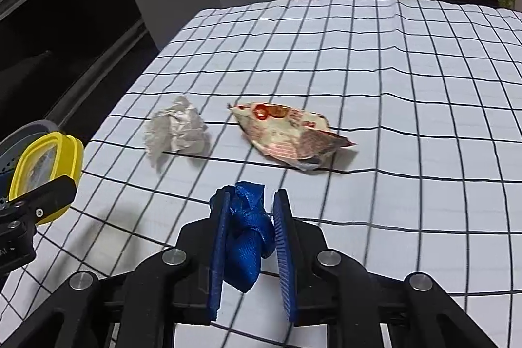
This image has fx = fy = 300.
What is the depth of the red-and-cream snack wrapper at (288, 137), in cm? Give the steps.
Actual size ≈ 4.7 cm
Opposite edges: (282, 161), (296, 108)
Size in the image = √((296 - 282)² + (161 - 108)²) = 55 px
Depth = focal length · actual size / size in the image = 300 · 4.7 / 55 = 25.6 cm
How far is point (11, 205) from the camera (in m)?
0.119
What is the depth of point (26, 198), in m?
0.133
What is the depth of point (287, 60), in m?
0.372
